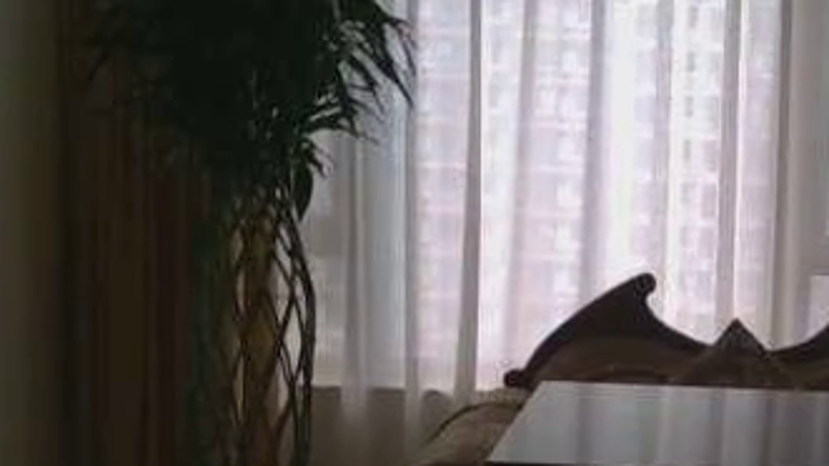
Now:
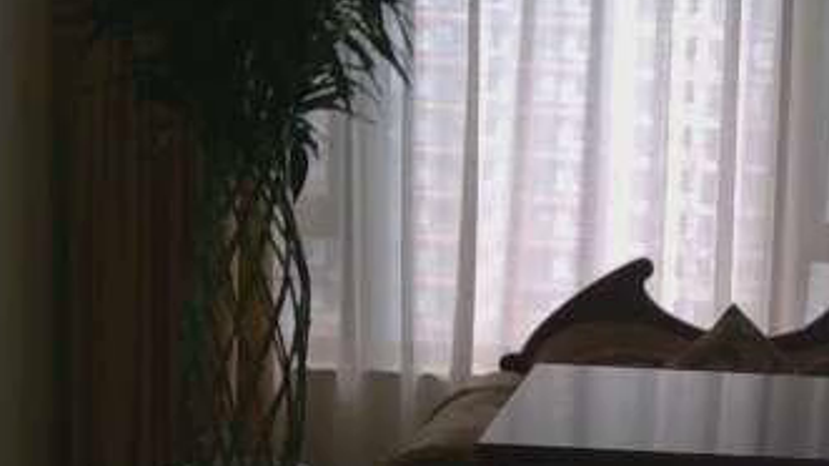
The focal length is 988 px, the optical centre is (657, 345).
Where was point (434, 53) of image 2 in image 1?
[436, 70]
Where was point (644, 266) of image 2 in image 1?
[647, 282]
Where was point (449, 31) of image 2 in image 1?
[450, 47]
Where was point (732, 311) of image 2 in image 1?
[734, 326]
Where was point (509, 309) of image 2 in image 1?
[512, 323]
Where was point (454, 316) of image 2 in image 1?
[458, 332]
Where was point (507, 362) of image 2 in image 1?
[511, 378]
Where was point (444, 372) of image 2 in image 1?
[448, 387]
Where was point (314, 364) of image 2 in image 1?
[319, 381]
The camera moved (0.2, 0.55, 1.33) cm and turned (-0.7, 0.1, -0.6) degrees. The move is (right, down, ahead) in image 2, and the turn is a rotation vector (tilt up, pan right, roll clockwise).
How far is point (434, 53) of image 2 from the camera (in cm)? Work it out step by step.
Same point in image 1: (436, 70)
Lens distortion: small
Without the rotation = (436, 70) rotated by (0.7, -0.1, 0.6) degrees = (436, 55)
Shift in x = 436 - 434 = 2 px, too small to triangulate
Depth by eye ≈ 293.4 cm
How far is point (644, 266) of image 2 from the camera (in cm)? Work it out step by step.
Same point in image 1: (647, 282)
Lens distortion: small
Without the rotation = (647, 282) rotated by (0.7, -0.1, 0.6) degrees = (646, 270)
Shift in y = 270 - 266 = 4 px, too small to triangulate
Depth by eye ≈ 244.9 cm
